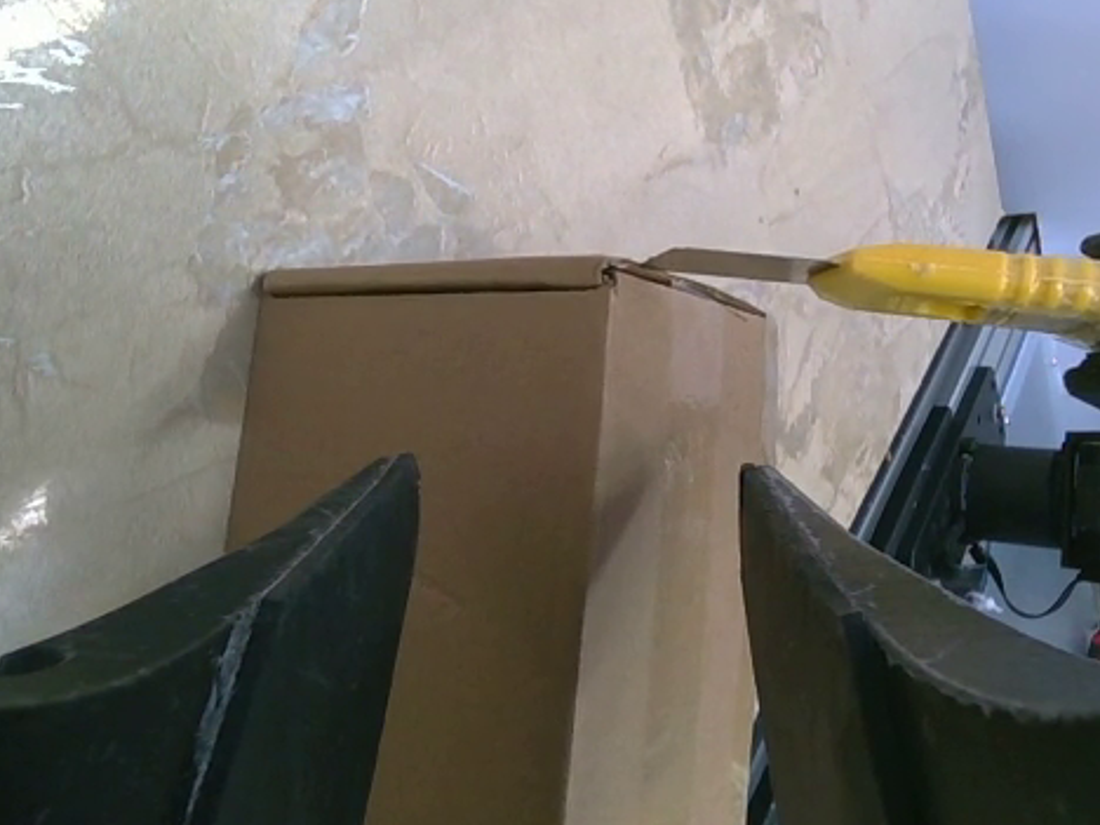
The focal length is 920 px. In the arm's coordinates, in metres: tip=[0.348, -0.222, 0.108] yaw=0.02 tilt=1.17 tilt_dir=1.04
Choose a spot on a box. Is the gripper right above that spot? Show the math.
Box: pixel (577, 400)
Going straight down, the gripper lands at: (534, 474)
Gap right in the image ≈ 0.004 m
Gap up in the image ≈ 0.013 m
Image right, in the arm's axes = (cos(yaw), sin(yaw)) = (cos(0.02), sin(0.02)) = (1.000, 0.020)
Image up, in the arm's axes = (-sin(yaw), cos(yaw)) = (-0.020, 1.000)
Move = gap right × image right + gap up × image up = 0.004 × (1.000, 0.020) + 0.013 × (-0.020, 1.000) = (0.004, 0.013) m
Target = tip + move = (0.348, -0.222) + (0.004, 0.013) = (0.352, -0.209) m
Distance to move = √(0.004² + 0.013²) = 0.014 m
Lined up (within 0.02 m)? 0.014 < 0.02, so yes
